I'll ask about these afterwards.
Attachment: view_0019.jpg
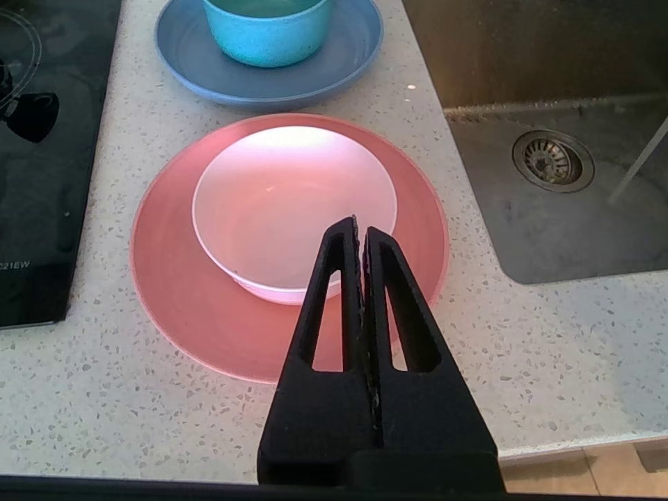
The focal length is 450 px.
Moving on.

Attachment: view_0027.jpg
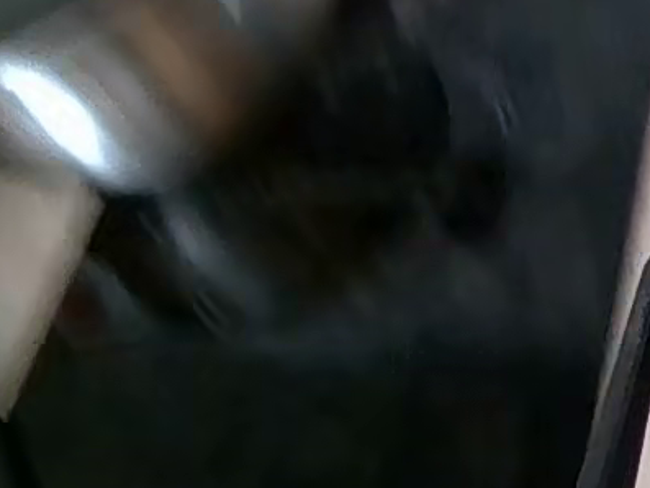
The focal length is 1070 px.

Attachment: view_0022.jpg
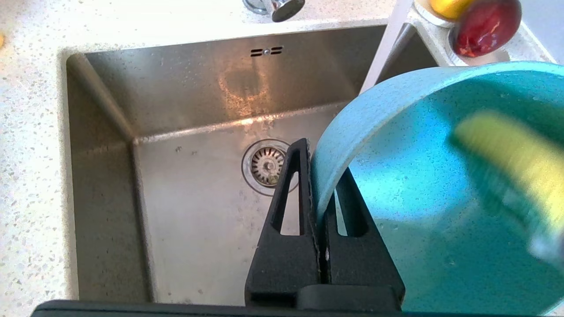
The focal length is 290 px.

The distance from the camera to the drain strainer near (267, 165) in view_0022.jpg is 51.0 cm.
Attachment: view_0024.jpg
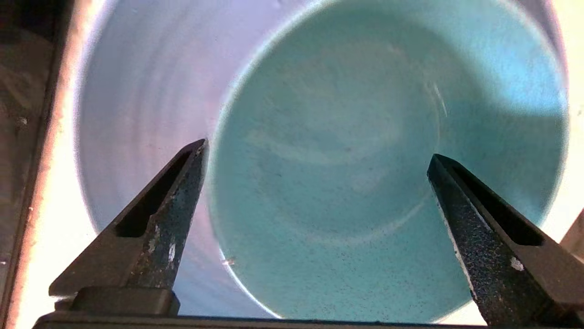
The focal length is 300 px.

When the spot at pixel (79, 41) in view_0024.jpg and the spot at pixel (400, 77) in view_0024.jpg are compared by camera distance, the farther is the spot at pixel (400, 77) in view_0024.jpg.
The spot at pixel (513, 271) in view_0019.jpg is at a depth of 31.2 cm.
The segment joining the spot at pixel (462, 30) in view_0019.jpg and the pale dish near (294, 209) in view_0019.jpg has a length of 37.9 cm.
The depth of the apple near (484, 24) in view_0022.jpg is 35.7 cm.
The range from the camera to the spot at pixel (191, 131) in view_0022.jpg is 49.2 cm.
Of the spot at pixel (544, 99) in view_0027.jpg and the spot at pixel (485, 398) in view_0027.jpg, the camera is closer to the spot at pixel (485, 398) in view_0027.jpg.
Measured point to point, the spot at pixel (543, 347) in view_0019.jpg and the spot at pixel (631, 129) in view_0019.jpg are 53.1 cm apart.
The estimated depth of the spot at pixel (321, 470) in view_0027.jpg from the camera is 46.9 cm.
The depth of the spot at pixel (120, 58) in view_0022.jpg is 33.8 cm.
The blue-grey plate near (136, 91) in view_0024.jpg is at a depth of 12.1 cm.
